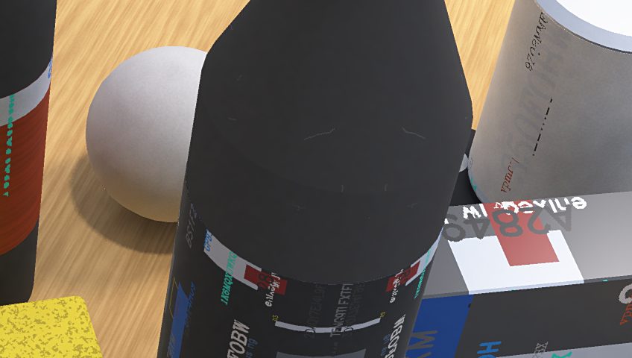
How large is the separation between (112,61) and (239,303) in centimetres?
28.4

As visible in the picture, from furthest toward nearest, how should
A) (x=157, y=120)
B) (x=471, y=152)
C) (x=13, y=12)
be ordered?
(x=471, y=152) > (x=157, y=120) > (x=13, y=12)

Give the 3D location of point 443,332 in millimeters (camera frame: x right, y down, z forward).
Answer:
(41, 49, 612)

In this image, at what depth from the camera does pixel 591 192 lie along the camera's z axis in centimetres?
74.0

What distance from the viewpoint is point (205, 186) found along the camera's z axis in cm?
52.6

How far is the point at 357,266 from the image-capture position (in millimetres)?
522

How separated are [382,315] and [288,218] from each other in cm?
5.2

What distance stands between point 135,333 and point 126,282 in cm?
2.5

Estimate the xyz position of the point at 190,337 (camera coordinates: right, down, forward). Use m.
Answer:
(-0.037, 0.047, 0.564)

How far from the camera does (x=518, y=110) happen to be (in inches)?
28.76

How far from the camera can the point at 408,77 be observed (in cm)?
49.3

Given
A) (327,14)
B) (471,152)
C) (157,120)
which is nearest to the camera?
(327,14)

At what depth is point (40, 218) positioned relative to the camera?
0.732m

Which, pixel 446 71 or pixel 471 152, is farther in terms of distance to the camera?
pixel 471 152

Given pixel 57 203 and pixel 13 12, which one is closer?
pixel 13 12

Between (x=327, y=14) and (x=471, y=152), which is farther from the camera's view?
(x=471, y=152)

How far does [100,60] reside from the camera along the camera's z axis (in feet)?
2.629

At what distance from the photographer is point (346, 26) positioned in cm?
48.4

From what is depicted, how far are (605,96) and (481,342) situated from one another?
129mm

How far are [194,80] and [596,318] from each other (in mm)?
175

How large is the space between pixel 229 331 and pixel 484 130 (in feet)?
0.785

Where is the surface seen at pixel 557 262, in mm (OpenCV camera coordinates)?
(78, 27, 617)

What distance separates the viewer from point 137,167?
2.295 feet
